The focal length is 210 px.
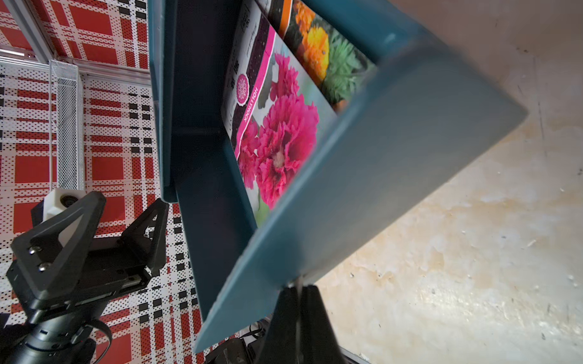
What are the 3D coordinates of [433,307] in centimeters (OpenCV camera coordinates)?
(15.0, 12.3, 22.2)

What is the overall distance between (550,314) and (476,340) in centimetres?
6.2

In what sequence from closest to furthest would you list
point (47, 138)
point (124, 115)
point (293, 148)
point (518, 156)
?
point (293, 148) → point (518, 156) → point (47, 138) → point (124, 115)

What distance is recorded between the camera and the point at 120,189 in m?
0.67

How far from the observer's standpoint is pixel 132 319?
0.63m

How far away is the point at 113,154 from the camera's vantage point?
678 millimetres

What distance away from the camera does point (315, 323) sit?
2.78 inches

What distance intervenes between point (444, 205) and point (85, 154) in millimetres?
877

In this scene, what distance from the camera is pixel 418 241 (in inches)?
9.15

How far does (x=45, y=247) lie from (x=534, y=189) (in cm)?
41.6

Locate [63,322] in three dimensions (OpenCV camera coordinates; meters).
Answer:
(-0.229, 0.131, 0.221)

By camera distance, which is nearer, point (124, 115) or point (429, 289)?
point (429, 289)

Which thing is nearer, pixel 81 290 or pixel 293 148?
pixel 293 148

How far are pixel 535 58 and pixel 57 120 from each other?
36.81 inches

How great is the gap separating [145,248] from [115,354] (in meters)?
0.56

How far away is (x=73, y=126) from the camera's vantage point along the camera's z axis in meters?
0.61

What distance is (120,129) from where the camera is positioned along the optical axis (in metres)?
0.70

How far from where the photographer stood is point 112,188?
66.4cm

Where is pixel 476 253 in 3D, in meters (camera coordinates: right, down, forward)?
(0.168, 0.060, 0.190)

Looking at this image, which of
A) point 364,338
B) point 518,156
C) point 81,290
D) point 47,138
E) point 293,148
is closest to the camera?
point 293,148

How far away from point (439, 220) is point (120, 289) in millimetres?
351

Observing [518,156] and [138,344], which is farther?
[138,344]

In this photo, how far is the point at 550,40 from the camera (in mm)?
148
